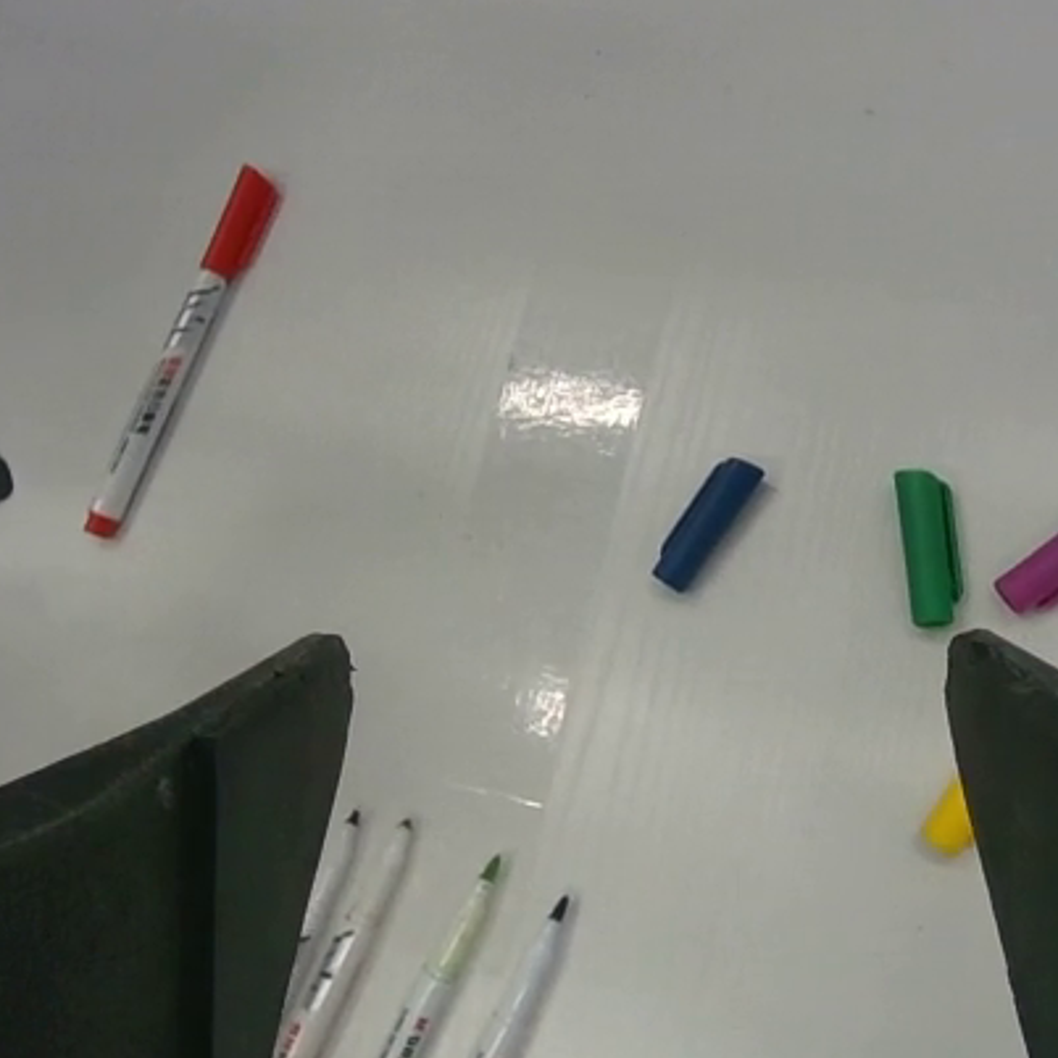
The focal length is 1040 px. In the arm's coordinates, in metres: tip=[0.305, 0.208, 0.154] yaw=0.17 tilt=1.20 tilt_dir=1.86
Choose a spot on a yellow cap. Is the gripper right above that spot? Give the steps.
Yellow cap: pixel (948, 832)
Where the gripper would land: (805, 747)
Gap right in the image ≈ 0.036 m
Gap up in the image ≈ -0.022 m
Image right, in the arm's axes = (cos(yaw), sin(yaw)) = (cos(0.17), sin(0.17)) = (0.986, 0.169)
Image up, in the arm's axes = (-sin(yaw), cos(yaw)) = (-0.169, 0.986)
Move = gap right × image right + gap up × image up = 0.036 × (0.986, 0.169) + (-0.022) × (-0.169, 0.986) = (0.039, -0.016) m
New position = tip + move = (0.305, 0.208) + (0.039, -0.016) = (0.344, 0.192) m
Length of the move = √(0.039² + (-0.016)²) = 0.042 m
Lined up (within 0.02 m)? 0.042 ≥ 0.02, so no
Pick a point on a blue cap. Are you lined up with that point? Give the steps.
Blue cap: pixel (732, 480)
Where the gripper would land: (805, 747)
Gap right in the image ≈ -0.015 m
Gap up in the image ≈ 0.074 m
Image right, in the arm's axes = (cos(yaw), sin(yaw)) = (cos(0.17), sin(0.17)) = (0.986, 0.169)
Image up, in the arm's axes = (-sin(yaw), cos(yaw)) = (-0.169, 0.986)
Move = gap right × image right + gap up × image up = -0.015 × (0.986, 0.169) + 0.074 × (-0.169, 0.986) = (-0.027, 0.070) m
New position = tip + move = (0.305, 0.208) + (-0.027, 0.070) = (0.278, 0.278) m
Length of the move = √((-0.027)² + 0.070²) = 0.075 m
Lined up (within 0.02 m)? 0.075 ≥ 0.02, so no
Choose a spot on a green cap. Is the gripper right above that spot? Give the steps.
Green cap: pixel (919, 493)
Where the gripper would land: (805, 747)
Gap right in the image ≈ 0.035 m
Gap up in the image ≈ 0.064 m
Image right, in the arm's axes = (cos(yaw), sin(yaw)) = (cos(0.17), sin(0.17)) = (0.986, 0.169)
Image up, in the arm's axes = (-sin(yaw), cos(yaw)) = (-0.169, 0.986)
Move = gap right × image right + gap up × image up = 0.035 × (0.986, 0.169) + 0.064 × (-0.169, 0.986) = (0.024, 0.069) m
New position = tip + move = (0.305, 0.208) + (0.024, 0.069) = (0.329, 0.277) m
Length of the move = √(0.024² + 0.069²) = 0.073 m
Lined up (within 0.02 m)? 0.073 ≥ 0.02, so no
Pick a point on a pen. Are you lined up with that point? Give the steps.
Pen: pixel (253, 201)
Where the gripper would land: (805, 747)
Gap right in the image ≈ -0.186 m
Gap up in the image ≈ 0.195 m
Image right, in the arm's axes = (cos(yaw), sin(yaw)) = (cos(0.17), sin(0.17)) = (0.986, 0.169)
Image up, in the arm's axes = (-sin(yaw), cos(yaw)) = (-0.169, 0.986)
Move = gap right × image right + gap up × image up = -0.186 × (0.986, 0.169) + 0.195 × (-0.169, 0.986) = (-0.216, 0.161) m
New position = tip + move = (0.305, 0.208) + (-0.216, 0.161) = (0.089, 0.369) m
Length of the move = √((-0.216)² + 0.161²) = 0.269 m
Lined up (within 0.02 m)? 0.269 ≥ 0.02, so no
